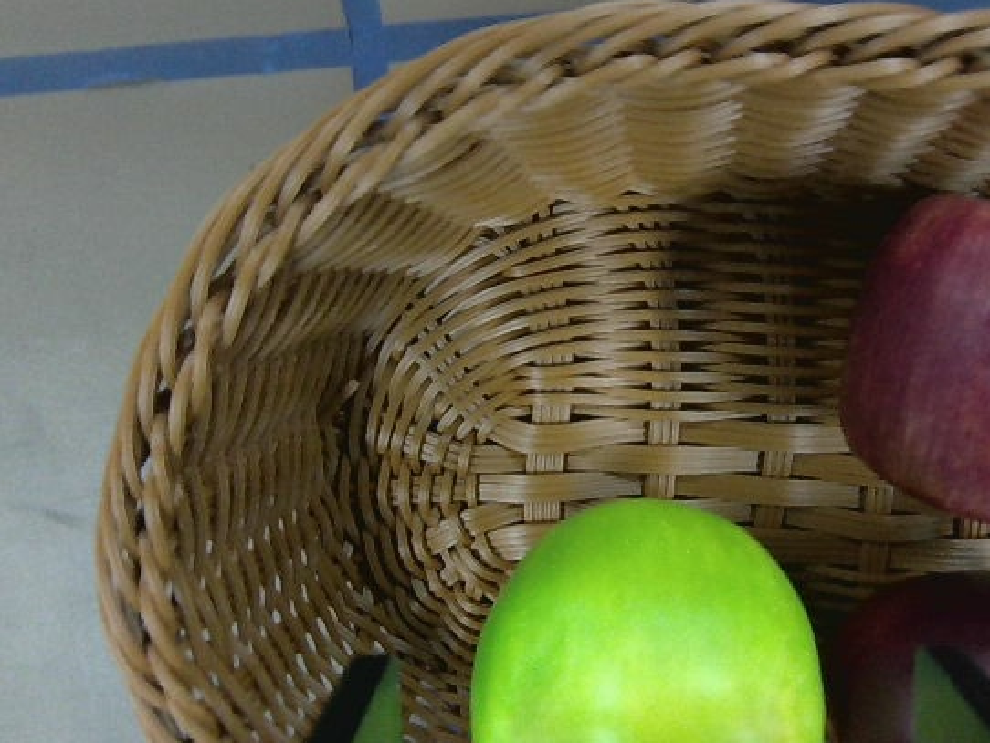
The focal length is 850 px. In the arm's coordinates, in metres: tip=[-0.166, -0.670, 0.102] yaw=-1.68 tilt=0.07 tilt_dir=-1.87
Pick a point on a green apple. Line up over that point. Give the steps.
Green apple: pixel (647, 663)
Where the gripper would land: (642, 639)
Error right in the image ≈ 0.002 m
Error up in the image ≈ -0.005 m
Image right, in the arm's axes = (cos(yaw), sin(yaw)) = (cos(-1.68), sin(-1.68)) = (-0.109, -0.994)
Image up, in the arm's axes = (-sin(yaw), cos(yaw)) = (0.994, -0.109)
Move = error right × image right + error up × image up = 0.002 × (-0.109, -0.994) + (-0.005) × (0.994, -0.109) = (-0.005, -0.001) m
Goal = tip + move = (-0.166, -0.670) + (-0.005, -0.001) = (-0.171, -0.671) m
Distance to move = √((-0.005)² + (-0.001)²) = 0.005 m
Lined up to begin with (within 0.02 m)? 0.005 < 0.02, so yes
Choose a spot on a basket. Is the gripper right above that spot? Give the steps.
Basket: pixel (545, 282)
Where the gripper would land: (642, 639)
Error right in the image ≈ -0.016 m
Error up in the image ≈ 0.072 m
Image right, in the arm's axes = (cos(yaw), sin(yaw)) = (cos(-1.68), sin(-1.68)) = (-0.109, -0.994)
Image up, in the arm's axes = (-sin(yaw), cos(yaw)) = (0.994, -0.109)
Move = error right × image right + error up × image up = -0.016 × (-0.109, -0.994) + 0.072 × (0.994, -0.109) = (0.073, 0.008) m
Goal = tip + move = (-0.166, -0.670) + (0.073, 0.008) = (-0.093, -0.662) m
Distance to move = √(0.073² + 0.008²) = 0.073 m
Lined up (within 0.02 m)? 0.073 ≥ 0.02, so no
